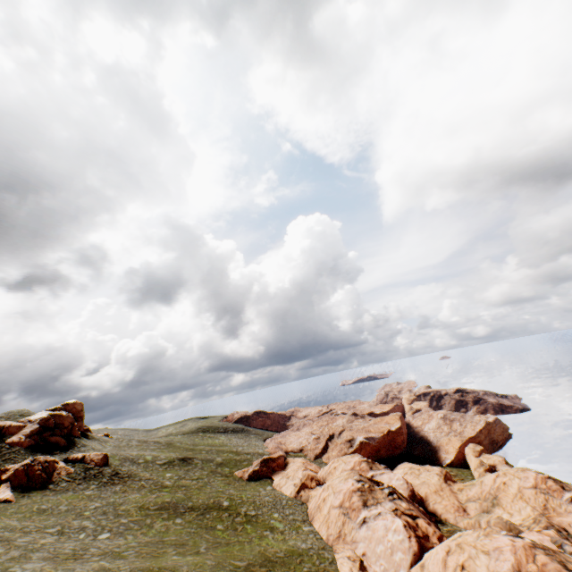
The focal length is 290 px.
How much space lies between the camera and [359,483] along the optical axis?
35.5m

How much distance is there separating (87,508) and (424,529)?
38.4 meters

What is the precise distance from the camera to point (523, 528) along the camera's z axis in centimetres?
3419

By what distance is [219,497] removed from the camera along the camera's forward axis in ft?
133

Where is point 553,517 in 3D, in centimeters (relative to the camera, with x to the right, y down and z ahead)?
(3372, 2922, 3603)

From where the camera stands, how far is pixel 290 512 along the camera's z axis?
3853cm

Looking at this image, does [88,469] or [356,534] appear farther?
[88,469]

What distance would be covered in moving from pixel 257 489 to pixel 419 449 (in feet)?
169

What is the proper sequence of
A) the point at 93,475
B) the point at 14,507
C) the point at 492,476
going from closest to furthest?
the point at 14,507, the point at 93,475, the point at 492,476

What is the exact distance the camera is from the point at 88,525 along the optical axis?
99.6 ft

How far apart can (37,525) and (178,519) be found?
13656 mm

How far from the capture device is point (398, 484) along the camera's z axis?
43219mm

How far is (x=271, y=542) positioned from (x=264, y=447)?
154 ft

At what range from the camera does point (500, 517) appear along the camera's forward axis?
118ft

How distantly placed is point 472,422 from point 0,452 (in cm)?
10088

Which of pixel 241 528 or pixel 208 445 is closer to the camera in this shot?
pixel 241 528

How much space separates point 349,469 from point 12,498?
4651 centimetres

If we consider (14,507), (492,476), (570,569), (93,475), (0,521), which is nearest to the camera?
(570,569)

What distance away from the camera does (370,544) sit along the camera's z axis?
2905 cm

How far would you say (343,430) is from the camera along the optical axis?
77.1m

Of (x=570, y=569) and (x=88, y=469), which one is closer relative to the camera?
(x=570, y=569)

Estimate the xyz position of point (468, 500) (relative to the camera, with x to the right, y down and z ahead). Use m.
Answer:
(27.92, 32.70, 43.69)

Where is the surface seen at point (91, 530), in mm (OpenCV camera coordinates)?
(-19860, 24973, 29219)
